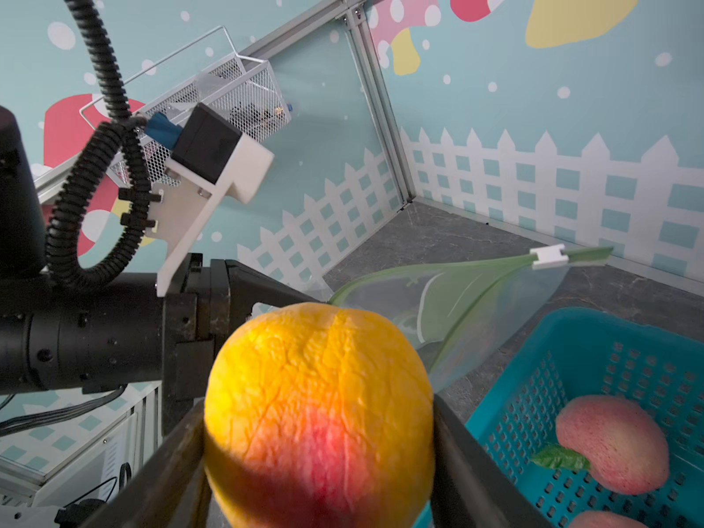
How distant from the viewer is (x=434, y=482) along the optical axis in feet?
0.29

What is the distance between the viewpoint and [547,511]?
30.7 cm

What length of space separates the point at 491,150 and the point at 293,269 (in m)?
0.46

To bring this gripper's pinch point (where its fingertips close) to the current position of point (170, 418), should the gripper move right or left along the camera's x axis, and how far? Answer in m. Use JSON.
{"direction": "left", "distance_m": 0.073}

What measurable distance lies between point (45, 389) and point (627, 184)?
1.968 ft

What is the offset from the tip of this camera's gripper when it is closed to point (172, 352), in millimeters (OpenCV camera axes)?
(-70, -11, 28)

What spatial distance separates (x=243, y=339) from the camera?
80 mm

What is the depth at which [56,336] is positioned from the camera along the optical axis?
123 millimetres

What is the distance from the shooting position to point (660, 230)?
42.5cm

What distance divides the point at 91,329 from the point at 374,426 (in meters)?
0.14

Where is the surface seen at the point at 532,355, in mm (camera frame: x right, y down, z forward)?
(168, 81, 305)

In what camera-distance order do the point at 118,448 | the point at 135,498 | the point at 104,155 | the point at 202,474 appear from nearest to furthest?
the point at 135,498 < the point at 202,474 < the point at 104,155 < the point at 118,448

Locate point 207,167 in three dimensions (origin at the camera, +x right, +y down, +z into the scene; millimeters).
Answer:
(-74, -46, 143)

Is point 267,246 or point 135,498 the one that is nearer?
point 135,498

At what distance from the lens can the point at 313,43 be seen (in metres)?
0.55

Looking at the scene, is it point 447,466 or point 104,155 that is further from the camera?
point 104,155

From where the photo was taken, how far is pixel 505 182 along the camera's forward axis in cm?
55.9

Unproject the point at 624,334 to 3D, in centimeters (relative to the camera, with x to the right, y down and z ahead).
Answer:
(23.8, 5.7, 29.3)

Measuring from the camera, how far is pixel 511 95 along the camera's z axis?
0.46 m

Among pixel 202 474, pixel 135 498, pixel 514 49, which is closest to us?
pixel 135 498

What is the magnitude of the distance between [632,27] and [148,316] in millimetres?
498

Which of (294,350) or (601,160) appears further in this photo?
(601,160)

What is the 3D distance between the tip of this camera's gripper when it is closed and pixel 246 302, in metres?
0.09

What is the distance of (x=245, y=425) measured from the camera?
6.9cm

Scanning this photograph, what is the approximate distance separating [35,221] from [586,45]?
52.0cm

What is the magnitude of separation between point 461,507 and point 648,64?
45.6 cm

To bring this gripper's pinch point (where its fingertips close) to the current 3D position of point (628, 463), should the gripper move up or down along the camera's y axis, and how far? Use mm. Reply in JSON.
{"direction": "down", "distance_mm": 101}
